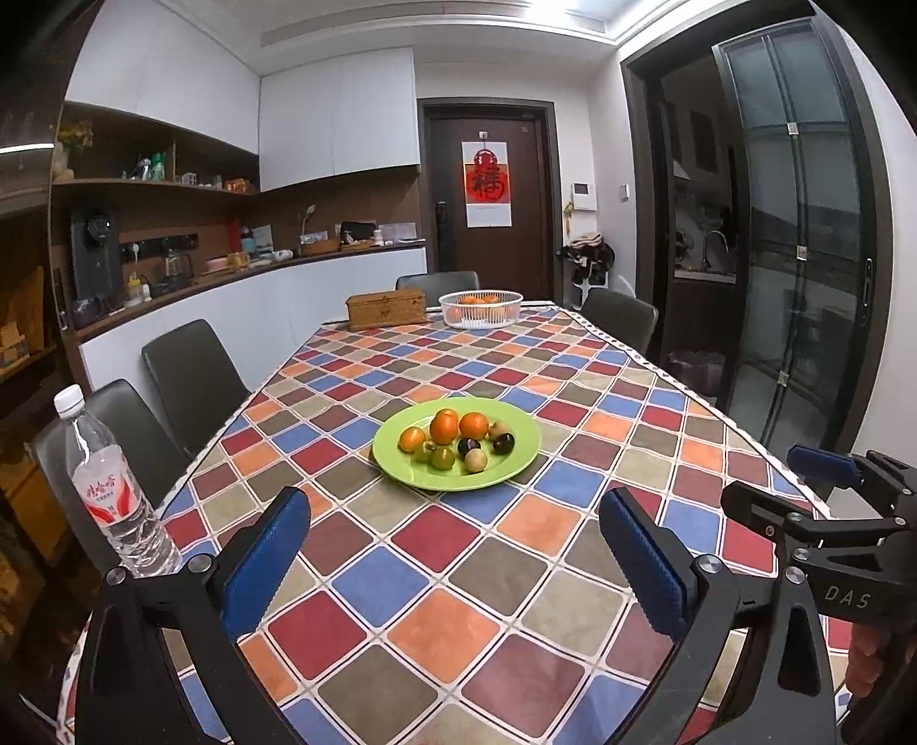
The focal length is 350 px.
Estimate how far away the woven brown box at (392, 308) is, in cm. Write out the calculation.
Real size ~ 25.0 cm
Edge pixels: (348, 314), (425, 304)
Apparent size = sqrt((425 - 348)**2 + (314 - 304)**2) = 78 px
Distance from the camera = focal length * real size / apparent size = 350 * 25.0 / 78 = 112.2 cm
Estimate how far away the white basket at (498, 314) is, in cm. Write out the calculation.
Real size ~ 23.8 cm
Edge pixels: (442, 309), (520, 309)
Apparent size = 520 - 442 = 78 px
Distance from the camera = focal length * real size / apparent size = 350 * 23.8 / 78 = 106.8 cm
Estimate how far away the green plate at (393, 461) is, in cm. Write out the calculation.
Real size ~ 21.7 cm
Edge pixels: (372, 444), (540, 444)
Apparent size = 540 - 372 = 168 px
Distance from the camera = focal length * real size / apparent size = 350 * 21.7 / 168 = 45.2 cm
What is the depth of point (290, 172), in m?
1.687
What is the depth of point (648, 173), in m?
1.544
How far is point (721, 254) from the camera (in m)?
2.257
